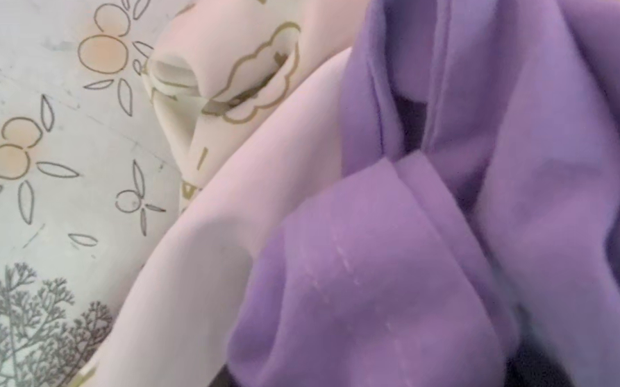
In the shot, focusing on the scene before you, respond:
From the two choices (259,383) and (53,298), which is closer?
(259,383)

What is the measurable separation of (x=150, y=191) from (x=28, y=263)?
0.035m

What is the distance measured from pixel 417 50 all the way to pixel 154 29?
0.093 meters

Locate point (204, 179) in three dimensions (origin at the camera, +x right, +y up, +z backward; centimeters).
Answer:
(-2.7, 0.4, -13.0)

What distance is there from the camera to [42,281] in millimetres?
146

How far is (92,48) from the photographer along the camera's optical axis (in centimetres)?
14.3

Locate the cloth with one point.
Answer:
(430, 218)

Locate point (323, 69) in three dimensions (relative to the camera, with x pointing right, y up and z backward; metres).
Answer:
(0.004, 0.028, -0.108)

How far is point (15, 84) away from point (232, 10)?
0.070 m

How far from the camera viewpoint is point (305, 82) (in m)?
0.110

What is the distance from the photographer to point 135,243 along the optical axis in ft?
0.503

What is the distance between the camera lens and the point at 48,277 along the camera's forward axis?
0.147m

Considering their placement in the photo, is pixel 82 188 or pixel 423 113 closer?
pixel 423 113

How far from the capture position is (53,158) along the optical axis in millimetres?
143

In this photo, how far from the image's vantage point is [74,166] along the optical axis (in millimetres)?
145

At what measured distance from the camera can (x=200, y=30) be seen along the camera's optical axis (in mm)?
108

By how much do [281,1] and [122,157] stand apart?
7.0cm
